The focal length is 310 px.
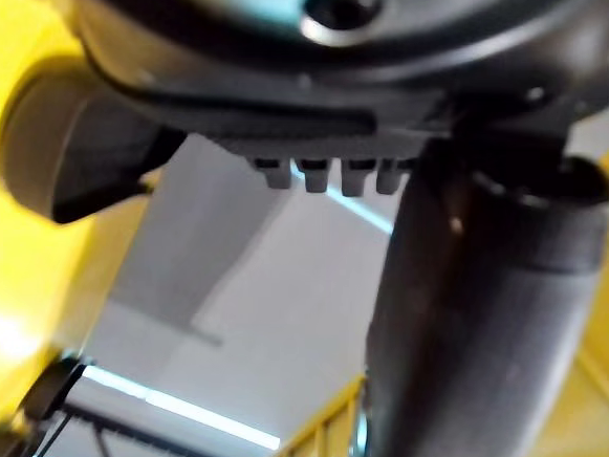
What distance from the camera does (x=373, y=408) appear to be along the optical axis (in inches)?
2.52

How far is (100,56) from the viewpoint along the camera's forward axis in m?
0.05

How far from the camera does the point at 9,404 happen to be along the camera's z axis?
0.53 m

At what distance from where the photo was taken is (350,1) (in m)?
0.04

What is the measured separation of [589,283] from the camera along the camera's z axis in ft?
0.13

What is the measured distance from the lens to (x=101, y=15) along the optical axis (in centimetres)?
4.5

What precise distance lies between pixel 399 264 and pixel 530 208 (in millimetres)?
24

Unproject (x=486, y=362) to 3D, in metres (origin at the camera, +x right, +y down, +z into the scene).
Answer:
(0.028, 0.020, 0.045)

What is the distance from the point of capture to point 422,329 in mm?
50

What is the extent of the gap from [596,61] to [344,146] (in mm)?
40

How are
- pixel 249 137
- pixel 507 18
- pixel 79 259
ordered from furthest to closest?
pixel 79 259 → pixel 249 137 → pixel 507 18

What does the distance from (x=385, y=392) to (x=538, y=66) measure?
0.195 ft

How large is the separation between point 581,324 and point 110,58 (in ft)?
0.26

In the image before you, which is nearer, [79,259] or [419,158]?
[419,158]

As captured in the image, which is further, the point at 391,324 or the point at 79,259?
the point at 79,259

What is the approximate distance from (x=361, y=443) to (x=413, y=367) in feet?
0.11

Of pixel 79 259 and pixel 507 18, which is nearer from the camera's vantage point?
pixel 507 18

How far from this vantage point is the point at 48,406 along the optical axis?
614 mm

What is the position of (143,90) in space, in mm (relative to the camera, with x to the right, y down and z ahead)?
(-25, -22, 52)

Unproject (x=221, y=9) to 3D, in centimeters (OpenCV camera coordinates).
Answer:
(-1.1, -2.8, 4.3)

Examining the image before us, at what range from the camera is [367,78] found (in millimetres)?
46

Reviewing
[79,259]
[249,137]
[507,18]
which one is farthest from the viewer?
[79,259]
